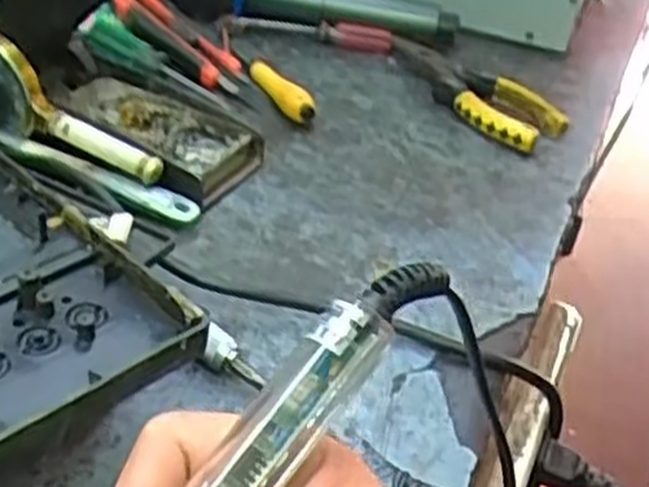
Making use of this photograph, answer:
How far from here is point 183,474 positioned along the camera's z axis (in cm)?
25.6

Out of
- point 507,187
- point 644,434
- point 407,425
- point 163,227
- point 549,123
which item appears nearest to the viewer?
point 407,425

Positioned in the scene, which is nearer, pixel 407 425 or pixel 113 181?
pixel 407 425

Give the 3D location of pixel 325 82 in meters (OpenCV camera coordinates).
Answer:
(0.001, -0.119, 0.689)

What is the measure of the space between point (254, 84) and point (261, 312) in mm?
249

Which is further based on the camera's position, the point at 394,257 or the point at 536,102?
the point at 536,102

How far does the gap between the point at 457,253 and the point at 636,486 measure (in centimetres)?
113.1

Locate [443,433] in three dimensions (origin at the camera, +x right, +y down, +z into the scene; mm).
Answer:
(51, 81, 397)

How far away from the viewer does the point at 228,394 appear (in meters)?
0.403

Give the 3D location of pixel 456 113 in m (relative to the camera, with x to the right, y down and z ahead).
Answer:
(0.091, -0.090, 0.648)

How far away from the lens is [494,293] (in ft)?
1.581

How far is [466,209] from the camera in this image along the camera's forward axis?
54.8 centimetres

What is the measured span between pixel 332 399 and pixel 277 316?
18.9 centimetres

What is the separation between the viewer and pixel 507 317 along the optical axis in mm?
467

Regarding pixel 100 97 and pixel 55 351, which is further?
pixel 100 97

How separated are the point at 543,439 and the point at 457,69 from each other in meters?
0.347

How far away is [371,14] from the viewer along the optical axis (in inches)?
33.94

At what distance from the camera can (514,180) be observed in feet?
1.891

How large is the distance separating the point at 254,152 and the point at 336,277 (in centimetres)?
11.7

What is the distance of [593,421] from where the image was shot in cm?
158.3

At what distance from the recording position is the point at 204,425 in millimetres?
264

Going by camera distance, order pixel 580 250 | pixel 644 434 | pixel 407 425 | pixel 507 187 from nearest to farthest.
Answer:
pixel 407 425, pixel 507 187, pixel 644 434, pixel 580 250

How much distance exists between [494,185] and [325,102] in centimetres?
14.1
